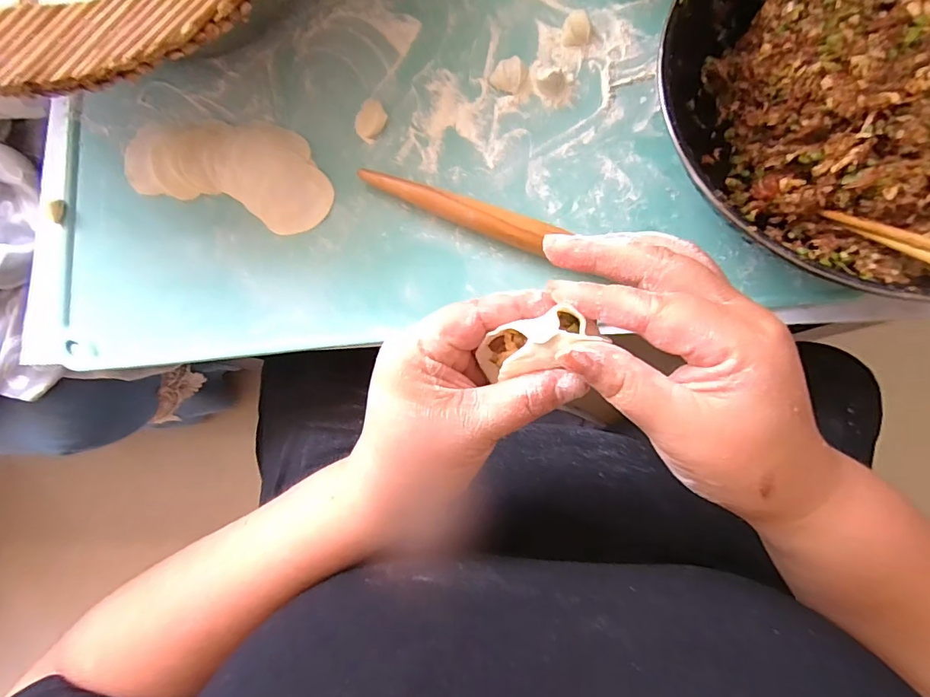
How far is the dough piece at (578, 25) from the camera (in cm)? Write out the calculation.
Edges: (576, 9), (576, 47)
True size: about 3.4 cm
Size in pixels = 47 - 9 = 38 px
Focal length: about 470 px
Distance from the camera = focal length * true size / size in pixels = 470 * 3.4 / 38 = 42.1 cm
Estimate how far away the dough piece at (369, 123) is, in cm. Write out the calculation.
Edges: (381, 102), (360, 138)
True size: about 3.7 cm
Size in pixels = sqrt((381 - 360)^2 + (138 - 102)^2) = 42 px
Distance from the camera = focal length * true size / size in pixels = 470 * 3.7 / 42 = 41.4 cm
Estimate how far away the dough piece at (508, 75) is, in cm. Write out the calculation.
Edges: (489, 77), (527, 77)
True size: about 3.4 cm
Size in pixels = 527 - 489 = 38 px
Distance from the camera = focal length * true size / size in pixels = 470 * 3.4 / 38 = 42.1 cm
